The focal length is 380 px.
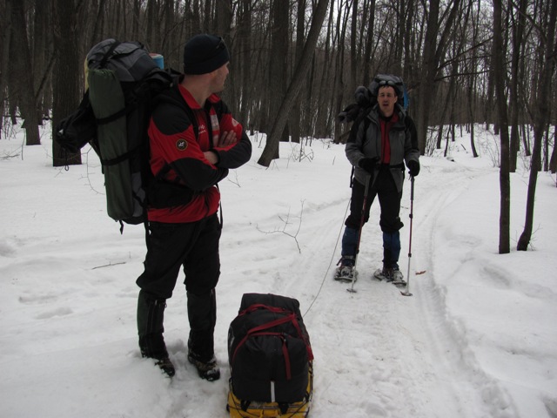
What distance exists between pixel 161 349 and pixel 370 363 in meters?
1.61

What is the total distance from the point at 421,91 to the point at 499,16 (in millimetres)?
12380

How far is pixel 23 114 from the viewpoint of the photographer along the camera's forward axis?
37.6 ft

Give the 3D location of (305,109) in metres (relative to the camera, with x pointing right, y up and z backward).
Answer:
(1.33, 5.01, -18.86)

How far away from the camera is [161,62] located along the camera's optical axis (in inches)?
98.8

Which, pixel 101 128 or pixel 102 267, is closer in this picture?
pixel 101 128

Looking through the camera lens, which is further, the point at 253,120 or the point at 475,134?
the point at 475,134

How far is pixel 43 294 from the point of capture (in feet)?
11.6

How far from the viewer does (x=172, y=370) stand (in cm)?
257

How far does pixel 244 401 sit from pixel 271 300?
770mm

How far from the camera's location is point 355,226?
462 cm

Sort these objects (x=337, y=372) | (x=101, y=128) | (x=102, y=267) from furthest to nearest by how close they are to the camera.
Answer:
(x=102, y=267)
(x=337, y=372)
(x=101, y=128)

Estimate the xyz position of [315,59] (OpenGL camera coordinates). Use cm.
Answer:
(268, 1080, -2717)

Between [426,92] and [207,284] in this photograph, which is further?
[426,92]

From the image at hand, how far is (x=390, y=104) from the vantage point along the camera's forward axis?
166 inches

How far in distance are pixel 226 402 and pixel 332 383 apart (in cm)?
79

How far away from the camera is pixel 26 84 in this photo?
10500 mm

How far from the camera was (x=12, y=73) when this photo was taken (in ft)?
50.5

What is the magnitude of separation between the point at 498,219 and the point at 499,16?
3514 millimetres

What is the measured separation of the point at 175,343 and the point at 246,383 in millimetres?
875

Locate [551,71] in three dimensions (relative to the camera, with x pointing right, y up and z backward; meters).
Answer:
(3.27, 1.64, -4.50)

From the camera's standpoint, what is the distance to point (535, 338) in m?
2.99

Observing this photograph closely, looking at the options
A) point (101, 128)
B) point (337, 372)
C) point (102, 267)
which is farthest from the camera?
point (102, 267)
